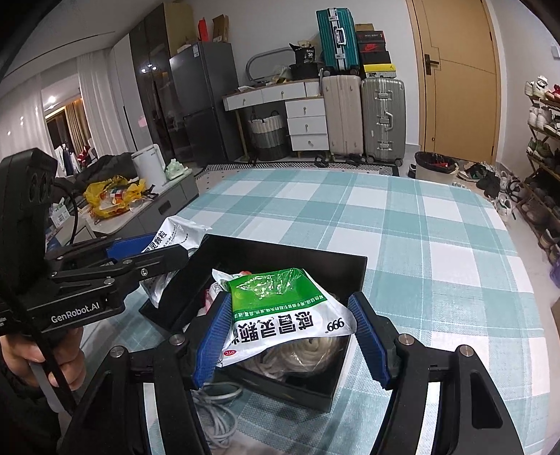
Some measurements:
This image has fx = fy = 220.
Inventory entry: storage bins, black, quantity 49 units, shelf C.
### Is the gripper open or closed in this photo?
Its blue-tipped fingers are apart, closed only as far as the packet between them allows.

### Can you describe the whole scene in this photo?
A gripper with blue fingertips holds a green and white packet over a black bin on a table with a checked cloth. A hand is visible at the left edge beside a second black device. Behind the table are suitcases, a white desk with drawers, a wooden door and a rack of shoes.

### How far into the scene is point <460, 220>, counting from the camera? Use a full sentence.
The camera is separated from point <460, 220> by 0.295 m.

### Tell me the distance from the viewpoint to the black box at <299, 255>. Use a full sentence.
Relative to the camera, the black box at <299, 255> sits at a depth of 0.201 m.

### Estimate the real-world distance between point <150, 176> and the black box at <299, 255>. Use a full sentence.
In the real scene, point <150, 176> and the black box at <299, 255> are separated by 1.059 m, point to point.

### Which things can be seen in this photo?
In view are a green and white packet, a black bin, coiled cables, a table with a checked cloth, suitcases, a white desk with drawers, a tall dark fridge, a wooden door, curtains, shoes and part of a person's hand.

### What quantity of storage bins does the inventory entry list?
49 units

